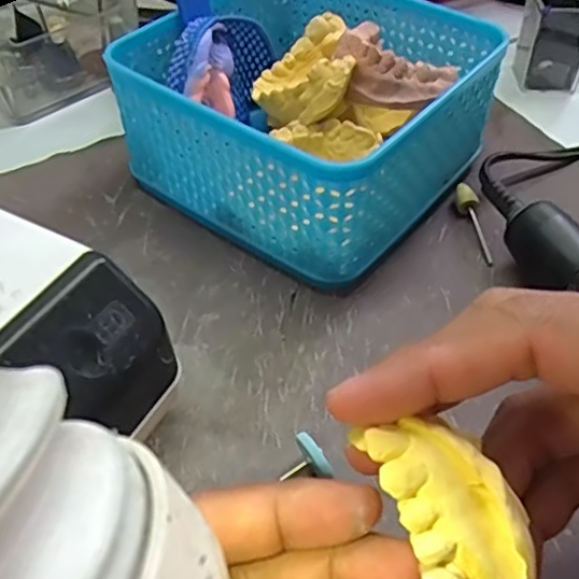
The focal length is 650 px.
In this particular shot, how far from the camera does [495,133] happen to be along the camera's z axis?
13.36 inches

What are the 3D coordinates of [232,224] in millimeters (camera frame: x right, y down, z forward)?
(-24, -27, 273)

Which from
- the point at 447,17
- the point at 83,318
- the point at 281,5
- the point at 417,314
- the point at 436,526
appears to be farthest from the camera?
the point at 281,5

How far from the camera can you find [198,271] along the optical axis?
271mm

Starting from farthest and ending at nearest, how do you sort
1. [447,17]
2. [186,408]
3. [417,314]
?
[447,17] > [417,314] > [186,408]

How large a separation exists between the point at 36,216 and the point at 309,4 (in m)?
0.177

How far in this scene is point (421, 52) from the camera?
1.019 ft

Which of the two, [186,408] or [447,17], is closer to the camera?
[186,408]

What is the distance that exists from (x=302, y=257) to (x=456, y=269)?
6.6 cm

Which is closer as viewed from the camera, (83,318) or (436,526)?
(436,526)

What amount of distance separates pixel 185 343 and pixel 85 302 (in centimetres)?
7.4

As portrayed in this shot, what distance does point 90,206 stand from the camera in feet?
0.974

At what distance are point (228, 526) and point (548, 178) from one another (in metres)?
0.242

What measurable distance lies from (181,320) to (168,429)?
47mm

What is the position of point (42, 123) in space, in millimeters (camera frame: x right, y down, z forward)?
(-131, -88, 345)

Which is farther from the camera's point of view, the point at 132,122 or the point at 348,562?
the point at 132,122

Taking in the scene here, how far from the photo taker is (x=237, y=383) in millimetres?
233

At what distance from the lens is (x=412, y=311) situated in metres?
0.255

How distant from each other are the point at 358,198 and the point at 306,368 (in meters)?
0.064

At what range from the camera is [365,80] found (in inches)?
10.95

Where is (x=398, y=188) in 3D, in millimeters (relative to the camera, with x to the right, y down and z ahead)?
(43, -39, 252)

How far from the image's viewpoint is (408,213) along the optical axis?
0.895 feet

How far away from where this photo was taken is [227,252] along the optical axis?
27.8 centimetres
